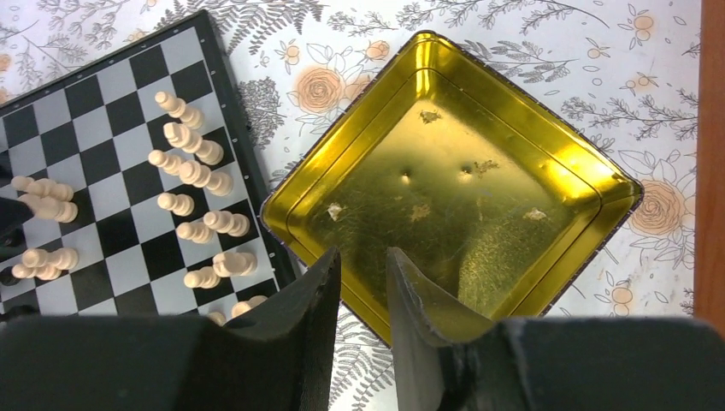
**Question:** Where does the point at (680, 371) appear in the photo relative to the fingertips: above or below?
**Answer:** below

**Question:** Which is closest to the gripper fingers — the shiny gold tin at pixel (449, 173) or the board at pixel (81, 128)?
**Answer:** shiny gold tin

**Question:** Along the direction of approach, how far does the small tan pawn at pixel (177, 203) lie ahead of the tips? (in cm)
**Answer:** 9.6

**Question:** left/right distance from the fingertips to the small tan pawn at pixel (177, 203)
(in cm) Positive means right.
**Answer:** -13.8

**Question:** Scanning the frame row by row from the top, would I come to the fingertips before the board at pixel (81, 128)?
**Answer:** no

